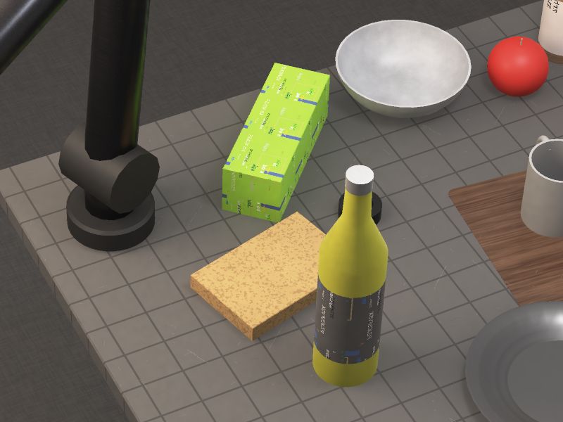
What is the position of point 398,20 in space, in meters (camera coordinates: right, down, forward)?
(0.158, -0.256, 2.783)

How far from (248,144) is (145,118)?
1.159m

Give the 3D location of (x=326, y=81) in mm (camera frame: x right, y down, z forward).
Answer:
(58, -167, 2665)

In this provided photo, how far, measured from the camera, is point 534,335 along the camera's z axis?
8.016 feet

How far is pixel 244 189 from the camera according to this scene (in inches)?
100.56

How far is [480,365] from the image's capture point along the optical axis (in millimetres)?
2398

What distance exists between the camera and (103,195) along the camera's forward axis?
2.462 metres

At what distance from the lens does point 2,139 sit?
3659 mm

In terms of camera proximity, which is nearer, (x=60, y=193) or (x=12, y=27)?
(x=12, y=27)

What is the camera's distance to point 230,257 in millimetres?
2499

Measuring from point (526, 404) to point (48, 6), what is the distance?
0.711m

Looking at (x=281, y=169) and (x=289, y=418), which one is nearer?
(x=289, y=418)

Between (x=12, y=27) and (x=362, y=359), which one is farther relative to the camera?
(x=362, y=359)

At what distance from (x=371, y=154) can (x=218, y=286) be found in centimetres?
32.7

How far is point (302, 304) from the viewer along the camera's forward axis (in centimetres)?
246.6

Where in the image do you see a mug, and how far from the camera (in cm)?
(544, 188), 252.4 cm

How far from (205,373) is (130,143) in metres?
0.289

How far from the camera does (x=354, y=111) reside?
2731 millimetres

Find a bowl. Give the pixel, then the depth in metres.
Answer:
(402, 67), 2.789 metres
